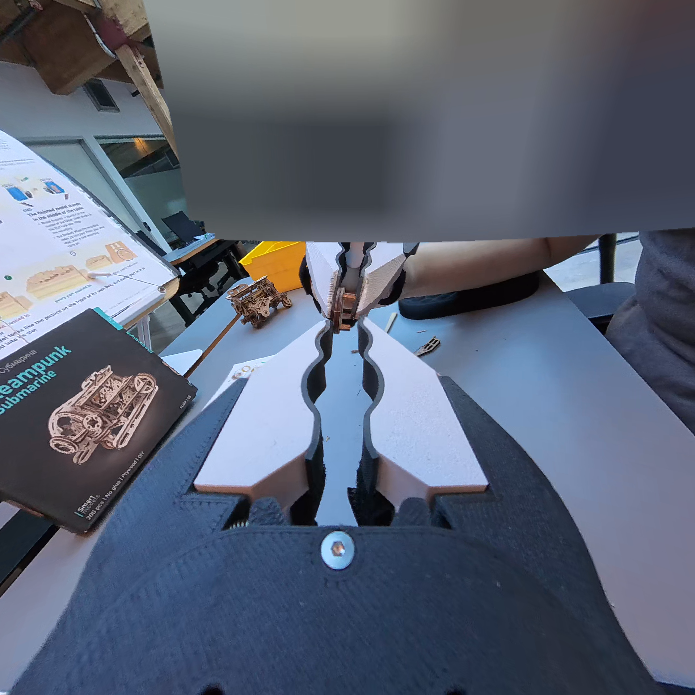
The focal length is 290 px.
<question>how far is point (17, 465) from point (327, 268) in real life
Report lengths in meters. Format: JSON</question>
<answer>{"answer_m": 0.350}</answer>
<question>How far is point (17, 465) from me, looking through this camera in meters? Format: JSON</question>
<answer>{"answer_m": 0.271}</answer>
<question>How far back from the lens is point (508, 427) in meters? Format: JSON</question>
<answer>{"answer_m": 0.240}</answer>
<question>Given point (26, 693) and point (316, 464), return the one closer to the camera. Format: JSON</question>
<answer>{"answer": "point (26, 693)"}</answer>
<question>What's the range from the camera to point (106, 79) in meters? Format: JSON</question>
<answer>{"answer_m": 4.606}</answer>
